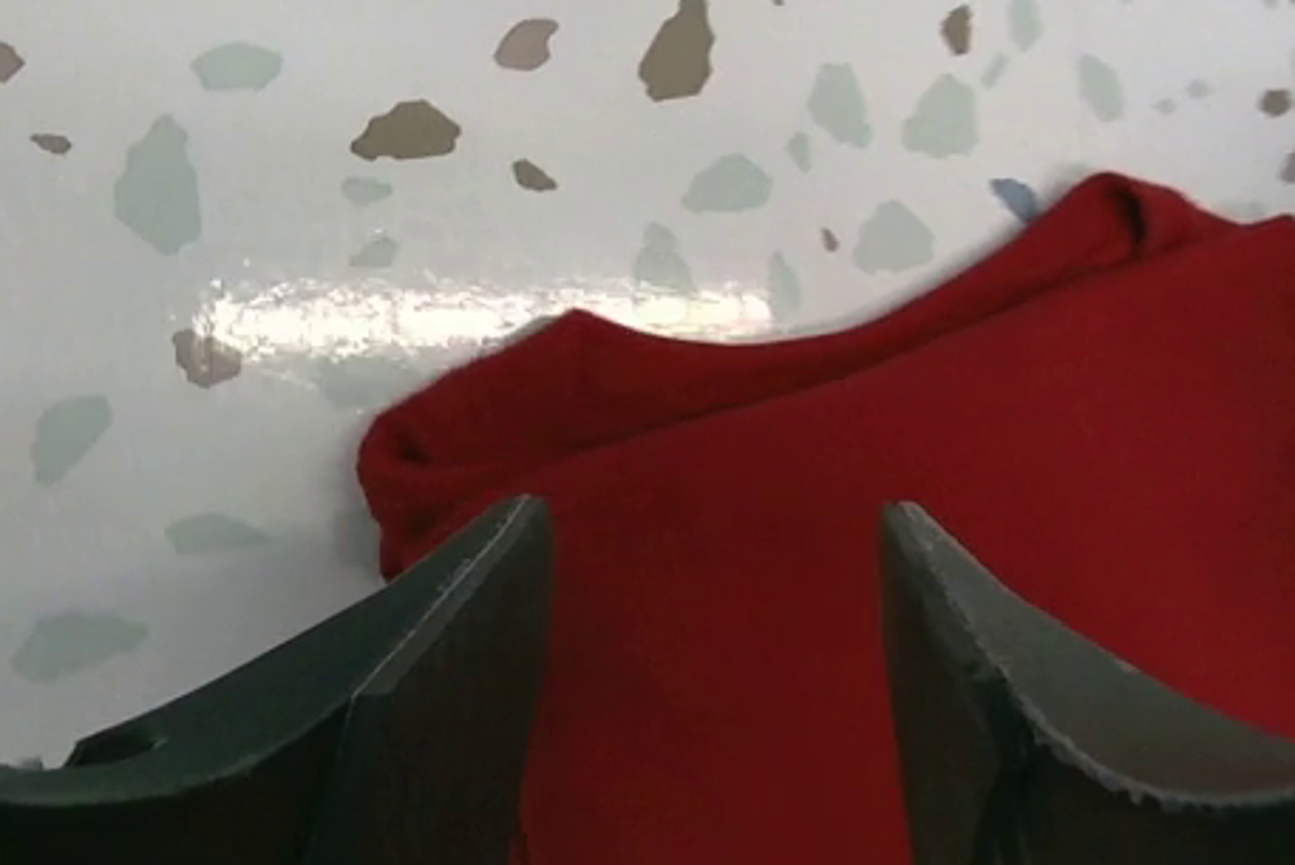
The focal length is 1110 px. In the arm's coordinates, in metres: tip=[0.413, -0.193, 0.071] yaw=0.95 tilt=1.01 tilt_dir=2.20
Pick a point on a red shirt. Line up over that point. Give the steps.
Red shirt: pixel (981, 477)
Where the gripper would land: (583, 505)
Gap right in the picture ≈ 0.088 m
Gap up in the picture ≈ 0.004 m
Picture right, in the arm's axes = (cos(yaw), sin(yaw)) = (cos(0.95), sin(0.95)) = (0.582, 0.813)
Picture up, in the arm's axes = (-sin(yaw), cos(yaw)) = (-0.813, 0.582)
Move = gap right × picture right + gap up × picture up = 0.088 × (0.582, 0.813) + 0.004 × (-0.813, 0.582) = (0.048, 0.074) m
Goal = tip + move = (0.413, -0.193) + (0.048, 0.074) = (0.461, -0.119) m
Length of the move = √(0.048² + 0.074²) = 0.088 m
Lined up before the move (within 0.02 m)? 0.088 ≥ 0.02, so no
